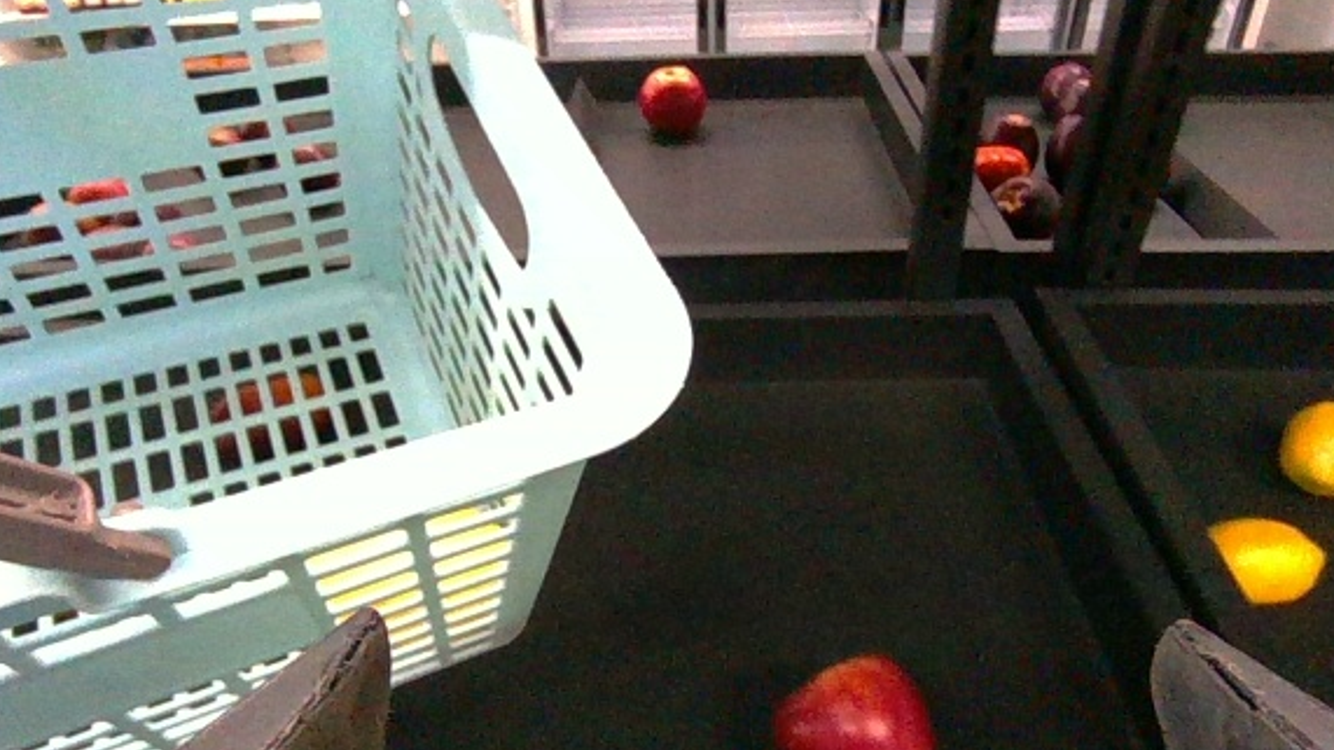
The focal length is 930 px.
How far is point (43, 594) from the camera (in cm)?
16.6
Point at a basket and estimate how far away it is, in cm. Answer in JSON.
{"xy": [239, 300], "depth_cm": 43.4}
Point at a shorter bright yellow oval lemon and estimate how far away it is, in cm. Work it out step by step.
Pixel: (1272, 557)
Endpoints: (1252, 517), (1298, 598)
Size in pixels = √((1298 - 1252)² + (598 - 517)²) = 93 px
Physical size ≈ 5.8 cm
Depth = focal length · physical size / size in pixels = 930 · 5.8 / 93 = 58.0 cm
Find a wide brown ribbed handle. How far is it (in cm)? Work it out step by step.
Pixel: (26, 512)
Endpoints: (40, 567), (67, 472)
Size in pixels = √((67 - 40)² + (567 - 472)²) = 99 px
Physical size ≈ 1.7 cm
Depth = focal length · physical size / size in pixels = 930 · 1.7 / 99 = 16.0 cm
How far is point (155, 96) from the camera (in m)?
0.356
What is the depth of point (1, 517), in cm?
14.6
